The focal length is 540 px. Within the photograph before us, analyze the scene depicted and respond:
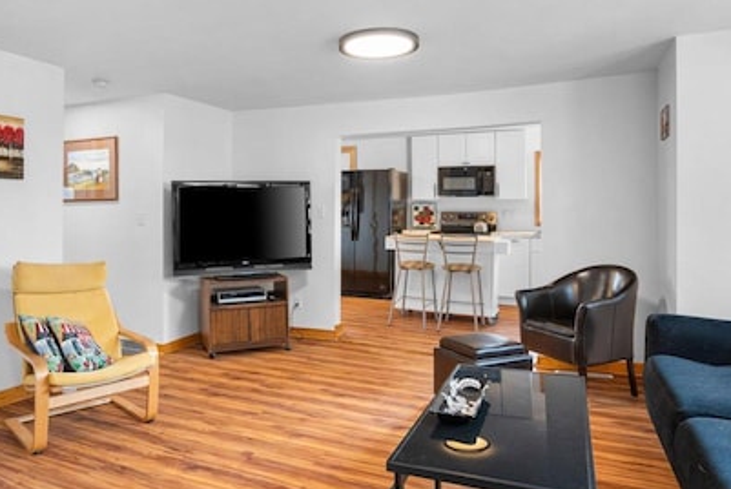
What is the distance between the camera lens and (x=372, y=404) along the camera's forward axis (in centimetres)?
367

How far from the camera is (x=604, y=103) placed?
4.47 meters

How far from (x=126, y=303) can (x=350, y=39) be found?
3249mm

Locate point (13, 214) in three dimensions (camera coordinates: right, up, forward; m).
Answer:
(-2.32, 0.20, 3.36)

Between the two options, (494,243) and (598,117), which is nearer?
(598,117)

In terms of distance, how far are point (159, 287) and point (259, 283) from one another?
35.5 inches

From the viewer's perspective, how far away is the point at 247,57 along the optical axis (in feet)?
11.9

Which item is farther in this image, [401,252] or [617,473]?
[401,252]

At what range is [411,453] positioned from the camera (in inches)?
70.4

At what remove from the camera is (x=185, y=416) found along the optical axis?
3316mm

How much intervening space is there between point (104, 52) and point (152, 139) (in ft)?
4.52

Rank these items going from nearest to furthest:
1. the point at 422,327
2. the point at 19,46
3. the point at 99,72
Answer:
the point at 19,46, the point at 99,72, the point at 422,327

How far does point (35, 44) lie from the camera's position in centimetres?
316

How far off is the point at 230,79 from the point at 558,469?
3.63m

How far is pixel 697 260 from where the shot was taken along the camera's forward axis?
3.51 m

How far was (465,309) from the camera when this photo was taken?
6582 mm

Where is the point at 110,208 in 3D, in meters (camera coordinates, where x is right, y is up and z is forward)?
(-2.42, 0.34, 4.91)

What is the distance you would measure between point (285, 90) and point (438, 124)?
1413 mm

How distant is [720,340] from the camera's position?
296cm

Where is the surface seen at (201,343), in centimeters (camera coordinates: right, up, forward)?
(-159, -95, 513)

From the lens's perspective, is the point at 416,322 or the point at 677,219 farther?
the point at 416,322

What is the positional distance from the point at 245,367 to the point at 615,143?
11.3 ft

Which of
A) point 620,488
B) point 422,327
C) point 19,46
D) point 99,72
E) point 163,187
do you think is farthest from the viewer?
point 422,327
